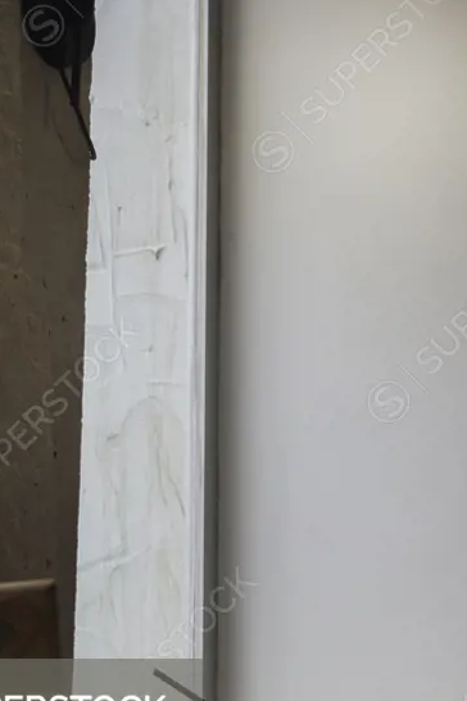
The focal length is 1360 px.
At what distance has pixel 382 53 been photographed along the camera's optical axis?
2.95 metres

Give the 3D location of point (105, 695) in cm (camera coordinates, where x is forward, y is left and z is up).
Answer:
(182, 17, -45)

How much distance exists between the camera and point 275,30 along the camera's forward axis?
3088mm

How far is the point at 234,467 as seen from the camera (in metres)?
2.90

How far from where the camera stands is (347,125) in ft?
9.68

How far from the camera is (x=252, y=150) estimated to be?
3040mm

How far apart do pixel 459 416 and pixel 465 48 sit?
80cm

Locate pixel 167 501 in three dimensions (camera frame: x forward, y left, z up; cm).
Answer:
(287, 14, -31)

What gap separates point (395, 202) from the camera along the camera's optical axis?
286 cm

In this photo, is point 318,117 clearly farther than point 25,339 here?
Yes

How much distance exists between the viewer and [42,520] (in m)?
1.63

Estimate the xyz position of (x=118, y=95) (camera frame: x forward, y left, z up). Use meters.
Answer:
(3.09, 0.26, 0.58)

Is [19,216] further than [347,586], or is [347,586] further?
[347,586]

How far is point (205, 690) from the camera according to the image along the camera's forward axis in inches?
110

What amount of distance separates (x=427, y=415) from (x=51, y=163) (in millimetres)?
1236

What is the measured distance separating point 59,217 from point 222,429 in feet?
4.12

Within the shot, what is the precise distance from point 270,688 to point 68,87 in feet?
4.73

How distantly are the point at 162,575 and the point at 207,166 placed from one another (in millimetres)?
894

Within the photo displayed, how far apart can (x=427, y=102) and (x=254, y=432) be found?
79 centimetres

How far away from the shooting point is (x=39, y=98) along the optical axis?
5.63ft
